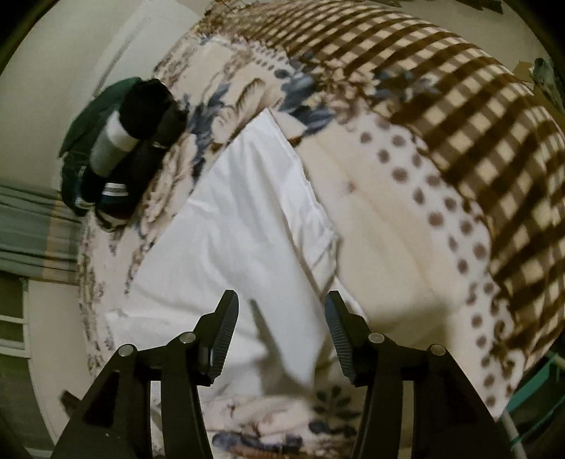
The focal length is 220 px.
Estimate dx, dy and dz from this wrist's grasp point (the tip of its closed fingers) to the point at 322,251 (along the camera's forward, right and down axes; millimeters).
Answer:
(35, 31, -27)

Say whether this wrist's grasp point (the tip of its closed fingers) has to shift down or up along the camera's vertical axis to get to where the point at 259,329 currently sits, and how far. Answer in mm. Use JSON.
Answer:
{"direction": "down", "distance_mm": 42}

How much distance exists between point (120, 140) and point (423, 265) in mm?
457

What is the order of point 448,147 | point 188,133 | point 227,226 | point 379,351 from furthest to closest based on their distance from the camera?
point 188,133 > point 227,226 > point 448,147 > point 379,351

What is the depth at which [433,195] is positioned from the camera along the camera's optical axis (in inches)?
4.96

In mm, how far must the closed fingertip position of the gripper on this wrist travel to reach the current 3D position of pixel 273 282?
48

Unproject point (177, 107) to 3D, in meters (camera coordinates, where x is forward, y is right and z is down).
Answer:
(0.309, -0.190, -0.240)

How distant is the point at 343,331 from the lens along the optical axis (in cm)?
8.1

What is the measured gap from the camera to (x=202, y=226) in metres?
0.239

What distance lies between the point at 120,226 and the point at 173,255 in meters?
0.311

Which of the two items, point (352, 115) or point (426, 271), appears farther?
point (352, 115)

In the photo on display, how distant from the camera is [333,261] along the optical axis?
0.160 metres

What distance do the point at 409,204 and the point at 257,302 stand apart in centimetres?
14.5

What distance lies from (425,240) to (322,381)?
0.136 m

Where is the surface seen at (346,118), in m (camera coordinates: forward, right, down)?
(0.167, 0.058, -0.109)

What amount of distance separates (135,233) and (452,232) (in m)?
0.498

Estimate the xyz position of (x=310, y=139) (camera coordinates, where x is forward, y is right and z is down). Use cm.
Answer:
(18.4, 2.7, -9.2)

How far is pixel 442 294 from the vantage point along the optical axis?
4.56 inches

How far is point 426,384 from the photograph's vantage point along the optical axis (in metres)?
0.047

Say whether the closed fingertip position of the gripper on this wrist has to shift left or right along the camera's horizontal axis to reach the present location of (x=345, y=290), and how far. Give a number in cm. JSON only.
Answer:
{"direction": "right", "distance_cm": 4.6}

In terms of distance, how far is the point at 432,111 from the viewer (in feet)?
0.409

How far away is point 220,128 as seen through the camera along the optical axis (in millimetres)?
261

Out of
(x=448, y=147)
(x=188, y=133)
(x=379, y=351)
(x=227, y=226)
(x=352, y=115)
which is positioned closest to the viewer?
(x=379, y=351)

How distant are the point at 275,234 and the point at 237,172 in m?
0.087

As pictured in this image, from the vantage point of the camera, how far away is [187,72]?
408 millimetres

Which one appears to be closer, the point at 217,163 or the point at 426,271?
the point at 426,271

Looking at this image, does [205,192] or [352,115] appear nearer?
[352,115]
